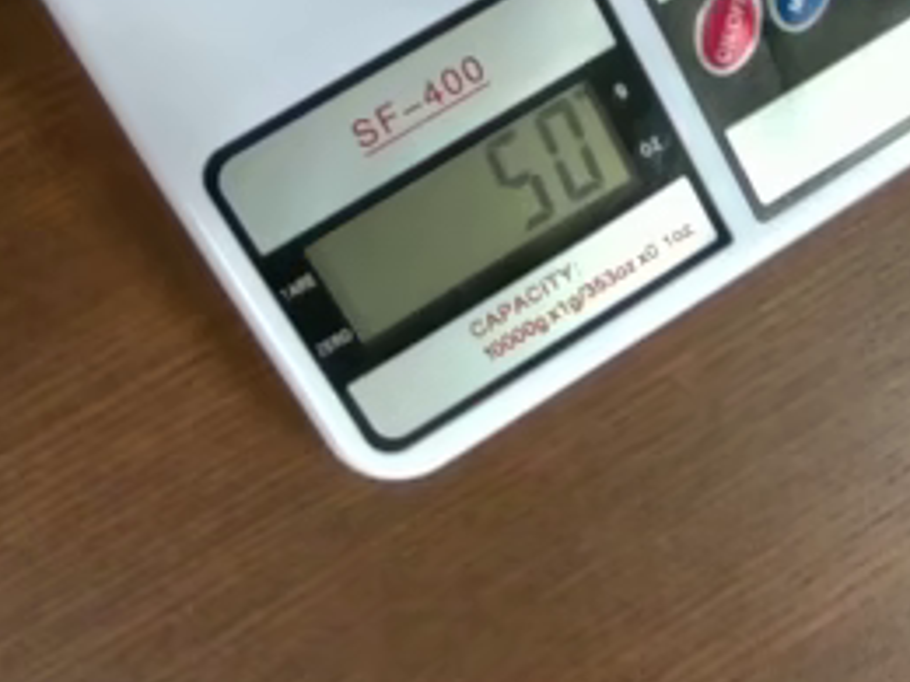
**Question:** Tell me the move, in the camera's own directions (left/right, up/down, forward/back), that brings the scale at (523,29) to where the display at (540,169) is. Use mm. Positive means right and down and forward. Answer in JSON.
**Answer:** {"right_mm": 3, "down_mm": 22, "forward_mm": 4}

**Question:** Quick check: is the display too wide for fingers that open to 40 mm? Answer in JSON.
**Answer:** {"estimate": false}

